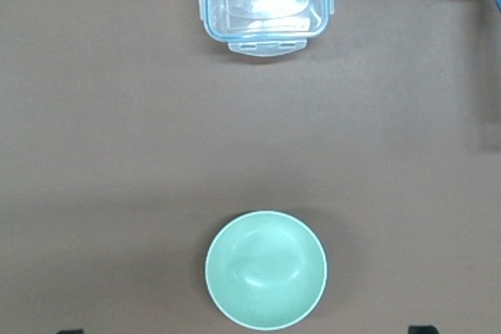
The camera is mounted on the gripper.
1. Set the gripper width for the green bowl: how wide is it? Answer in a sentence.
The real-world width of the green bowl is close to 5.4 inches.
